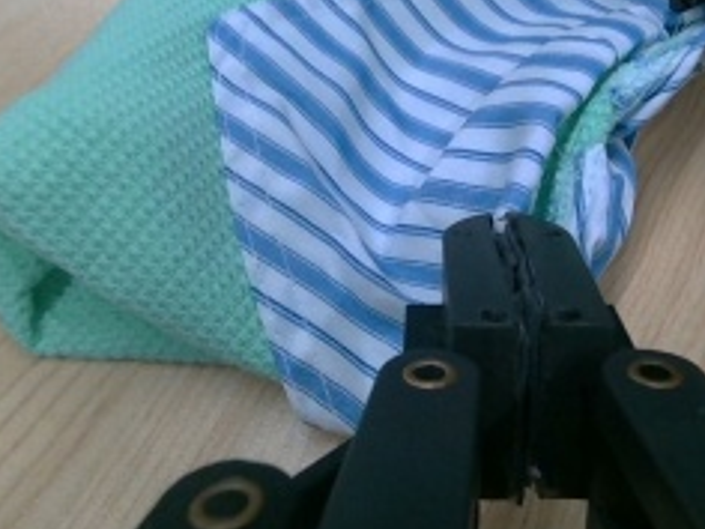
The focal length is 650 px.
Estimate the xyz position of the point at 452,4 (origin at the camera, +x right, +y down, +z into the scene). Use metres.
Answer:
(0.024, -0.062, 0.151)

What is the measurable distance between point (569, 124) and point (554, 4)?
51 millimetres

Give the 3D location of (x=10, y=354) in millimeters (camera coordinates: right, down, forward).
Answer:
(-69, 18, 142)

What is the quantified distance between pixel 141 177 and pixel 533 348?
0.07 m

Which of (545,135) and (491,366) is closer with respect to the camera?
(491,366)

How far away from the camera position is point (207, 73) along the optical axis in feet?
0.39

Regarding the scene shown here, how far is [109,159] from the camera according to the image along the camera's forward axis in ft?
0.34

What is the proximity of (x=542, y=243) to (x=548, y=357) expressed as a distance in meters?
0.02

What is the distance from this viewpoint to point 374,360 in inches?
4.05

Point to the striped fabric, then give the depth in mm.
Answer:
[398,127], 132 mm

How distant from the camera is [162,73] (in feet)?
0.38

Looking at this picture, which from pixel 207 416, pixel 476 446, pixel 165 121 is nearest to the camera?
pixel 476 446

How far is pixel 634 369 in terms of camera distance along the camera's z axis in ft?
0.22

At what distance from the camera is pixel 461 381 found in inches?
2.78

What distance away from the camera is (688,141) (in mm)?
142

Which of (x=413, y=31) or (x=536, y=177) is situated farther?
(x=413, y=31)

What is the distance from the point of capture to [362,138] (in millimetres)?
127

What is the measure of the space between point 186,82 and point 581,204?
7.2 cm
